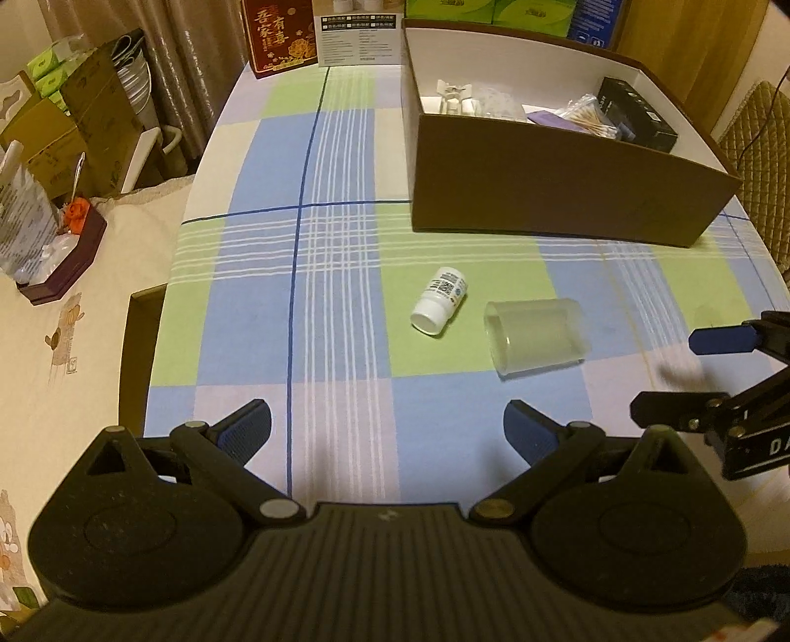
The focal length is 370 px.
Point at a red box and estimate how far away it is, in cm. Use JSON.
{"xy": [278, 36], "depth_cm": 40.9}
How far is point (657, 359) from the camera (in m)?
0.26
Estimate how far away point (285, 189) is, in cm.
34.5
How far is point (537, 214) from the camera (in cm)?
29.5
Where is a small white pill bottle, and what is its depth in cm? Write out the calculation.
Location: (439, 301)
Edge pixels: (419, 331), (459, 271)
Apparent span = sqrt((459 - 419)^2 + (331 - 271)^2) = 72 px
True span: about 5.2 cm
Depth = focal length * true span / apparent span = 370 * 5.2 / 72 = 26.7 cm
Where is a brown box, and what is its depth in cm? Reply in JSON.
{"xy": [552, 193], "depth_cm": 27.1}
